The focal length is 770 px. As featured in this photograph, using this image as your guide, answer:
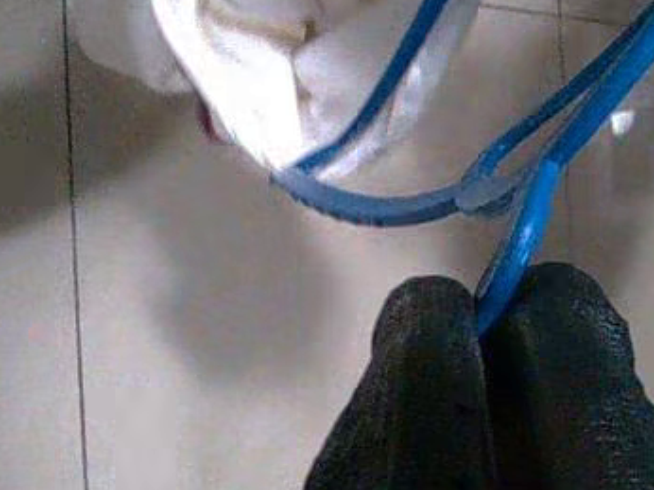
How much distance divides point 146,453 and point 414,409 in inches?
26.55

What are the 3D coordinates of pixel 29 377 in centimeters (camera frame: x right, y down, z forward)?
(-24.1, 10.8, 66.3)

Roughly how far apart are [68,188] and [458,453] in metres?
0.654

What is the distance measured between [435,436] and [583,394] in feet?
0.048

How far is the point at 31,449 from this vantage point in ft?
2.180

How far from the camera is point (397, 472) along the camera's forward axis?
2.47 inches

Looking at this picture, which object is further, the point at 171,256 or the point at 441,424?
the point at 171,256

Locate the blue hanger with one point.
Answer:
(643, 48)

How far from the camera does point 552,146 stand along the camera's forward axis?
94 millimetres

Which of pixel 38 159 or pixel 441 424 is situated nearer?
pixel 441 424

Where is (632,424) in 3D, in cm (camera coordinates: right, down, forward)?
(2.7, 1.6, 6.5)

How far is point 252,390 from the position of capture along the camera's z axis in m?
0.736

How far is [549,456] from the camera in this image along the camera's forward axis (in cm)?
6.4

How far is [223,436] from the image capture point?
726 mm

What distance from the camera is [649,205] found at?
1.048m

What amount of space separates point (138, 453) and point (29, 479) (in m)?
0.086

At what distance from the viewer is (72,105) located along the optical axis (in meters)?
0.674
